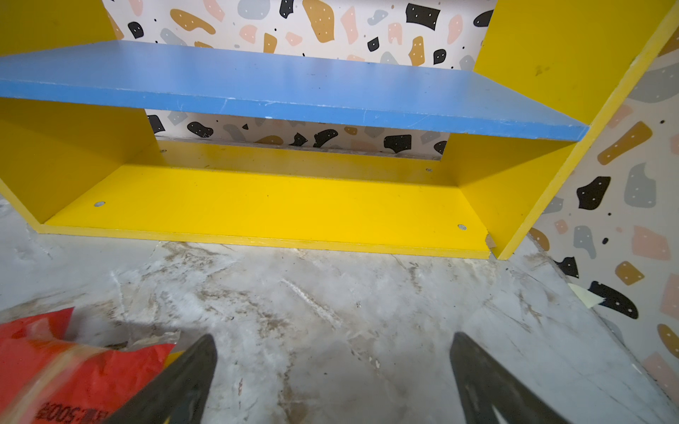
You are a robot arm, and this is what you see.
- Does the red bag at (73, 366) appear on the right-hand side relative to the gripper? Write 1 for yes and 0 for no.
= 0
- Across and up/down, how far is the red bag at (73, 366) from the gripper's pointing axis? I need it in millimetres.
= left: 134 and down: 36
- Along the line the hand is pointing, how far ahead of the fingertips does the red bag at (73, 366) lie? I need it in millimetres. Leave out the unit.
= 16
